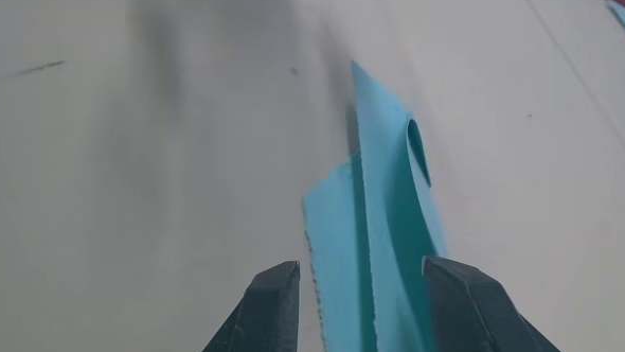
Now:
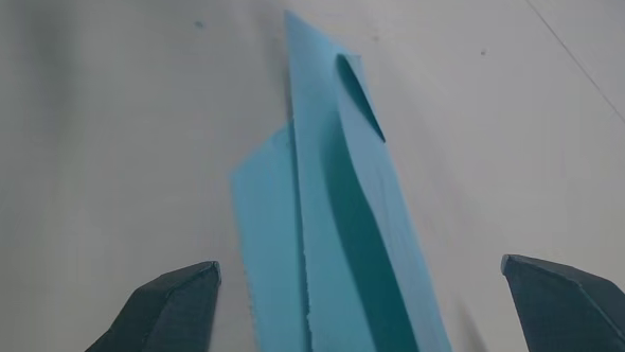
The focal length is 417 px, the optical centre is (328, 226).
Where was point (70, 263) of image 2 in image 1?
[162, 269]
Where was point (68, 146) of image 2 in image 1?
[165, 178]
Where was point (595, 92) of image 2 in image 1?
[614, 163]
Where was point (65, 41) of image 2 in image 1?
[168, 93]
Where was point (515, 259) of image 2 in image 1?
on the gripper
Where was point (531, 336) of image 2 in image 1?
on the gripper
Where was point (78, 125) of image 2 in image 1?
[174, 162]
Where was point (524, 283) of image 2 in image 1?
on the gripper
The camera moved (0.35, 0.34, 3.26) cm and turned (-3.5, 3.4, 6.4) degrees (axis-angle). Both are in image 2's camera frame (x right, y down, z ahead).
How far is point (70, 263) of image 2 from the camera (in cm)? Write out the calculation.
In image 1: (162, 269)
Lens distortion: small
Corrected for the turn = (162, 269) rotated by (3.5, -3.4, -6.4) degrees = (138, 264)
Disparity in x = 138 − 70 = 68 px
Pixels from centre = 138 − 328 = -190 px
Depth = (focal length × move right − pixels from centre × move ahead) ÷ disparity = (417 × 0.35 − (-190) × 3.26) ÷ 68 = (145.95 − (-619.4)) ÷ 68 = 765.35 ÷ 68 = 11.3 cm
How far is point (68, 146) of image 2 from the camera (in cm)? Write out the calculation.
In image 1: (165, 178)
Lens distortion: small
Corrected for the turn = (165, 178) rotated by (3.5, -3.4, -6.4) degrees = (128, 171)
Disparity in x = 128 − 68 = 60 px
Pixels from centre = 128 − 328 = -200 px
Depth = (focal length × move right − pixels from centre × move ahead) ÷ disparity = (417 × 0.35 − (-200) × 3.26) ÷ 60 = (145.95 − (-652)) ÷ 60 = 797.95 ÷ 60 = 13.3 cm
